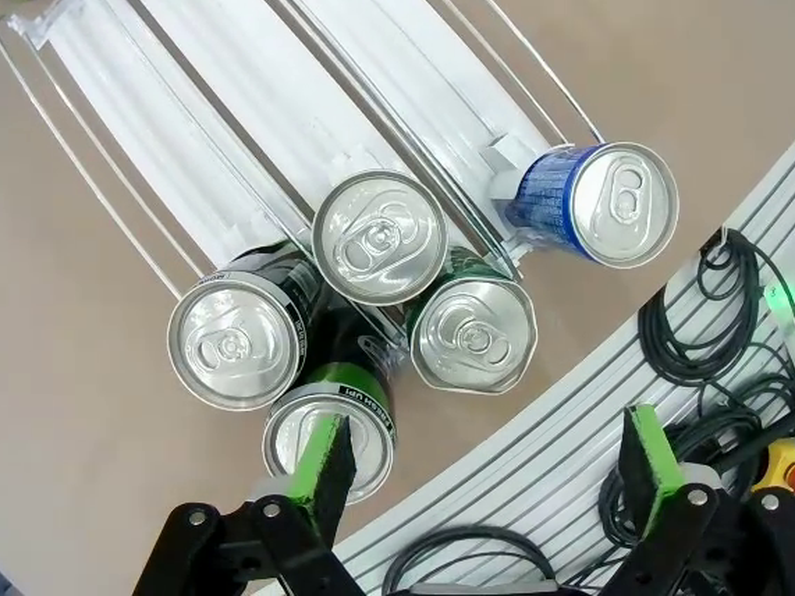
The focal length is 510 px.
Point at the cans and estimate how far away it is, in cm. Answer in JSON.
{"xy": [378, 237], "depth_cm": 18.3}
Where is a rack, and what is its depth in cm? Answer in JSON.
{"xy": [229, 74], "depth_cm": 29.5}
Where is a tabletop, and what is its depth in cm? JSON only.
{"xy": [660, 27], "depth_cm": 31.5}
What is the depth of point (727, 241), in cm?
47.0
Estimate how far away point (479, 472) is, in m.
0.52
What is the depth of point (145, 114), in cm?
29.5
